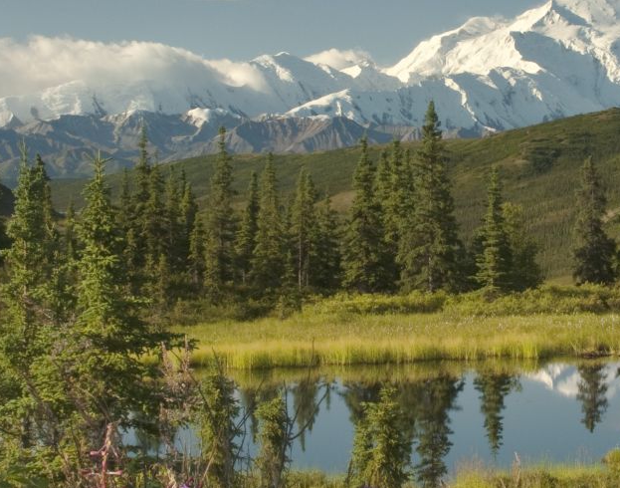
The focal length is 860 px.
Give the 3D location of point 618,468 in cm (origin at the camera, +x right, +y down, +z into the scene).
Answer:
(520, 379, 1409)

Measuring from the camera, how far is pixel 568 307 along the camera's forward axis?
44.8 metres

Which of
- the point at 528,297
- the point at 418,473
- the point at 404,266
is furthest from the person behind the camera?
the point at 404,266

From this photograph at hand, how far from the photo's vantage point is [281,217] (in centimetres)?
6156

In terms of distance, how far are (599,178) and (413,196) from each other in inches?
530

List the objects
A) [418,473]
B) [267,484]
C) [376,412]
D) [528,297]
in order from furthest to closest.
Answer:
[528,297], [418,473], [376,412], [267,484]

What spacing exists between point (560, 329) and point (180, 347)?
3166 centimetres

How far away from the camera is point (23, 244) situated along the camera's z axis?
762 inches

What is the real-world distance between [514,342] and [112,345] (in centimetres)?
2397

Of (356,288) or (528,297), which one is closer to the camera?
(528,297)

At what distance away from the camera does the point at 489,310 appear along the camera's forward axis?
4572 cm

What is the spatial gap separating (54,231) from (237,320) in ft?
61.9

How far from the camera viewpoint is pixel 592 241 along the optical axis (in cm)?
5775

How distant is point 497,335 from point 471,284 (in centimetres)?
2120

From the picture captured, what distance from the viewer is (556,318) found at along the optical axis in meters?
40.5

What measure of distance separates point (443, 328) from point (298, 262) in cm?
2409

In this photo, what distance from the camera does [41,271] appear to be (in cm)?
2054

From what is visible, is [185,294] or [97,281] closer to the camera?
[97,281]

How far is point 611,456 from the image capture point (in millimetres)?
15925

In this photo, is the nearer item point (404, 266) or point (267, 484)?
point (267, 484)

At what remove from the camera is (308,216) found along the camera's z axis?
61.2 m

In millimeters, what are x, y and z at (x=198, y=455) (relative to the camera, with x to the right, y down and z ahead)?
(-493, 950, 3921)

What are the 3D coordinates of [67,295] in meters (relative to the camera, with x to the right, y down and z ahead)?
(-3.79, 0.82, 14.03)
